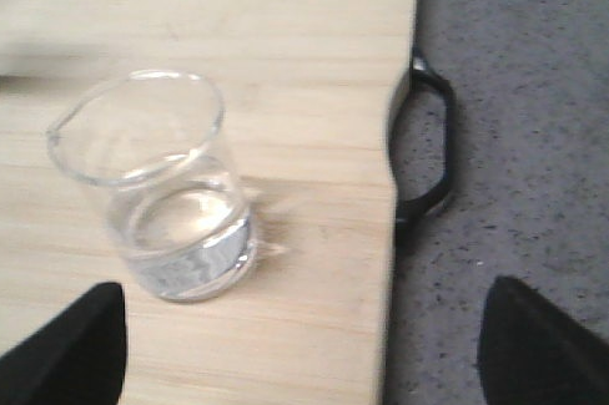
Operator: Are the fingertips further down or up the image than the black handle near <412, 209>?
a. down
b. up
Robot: a
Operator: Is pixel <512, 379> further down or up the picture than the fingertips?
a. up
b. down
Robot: b
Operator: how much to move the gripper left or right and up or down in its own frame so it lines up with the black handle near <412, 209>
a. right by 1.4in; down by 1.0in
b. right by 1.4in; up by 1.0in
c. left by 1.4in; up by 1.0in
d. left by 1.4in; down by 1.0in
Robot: a
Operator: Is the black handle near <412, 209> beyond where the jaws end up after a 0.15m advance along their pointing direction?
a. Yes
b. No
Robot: b
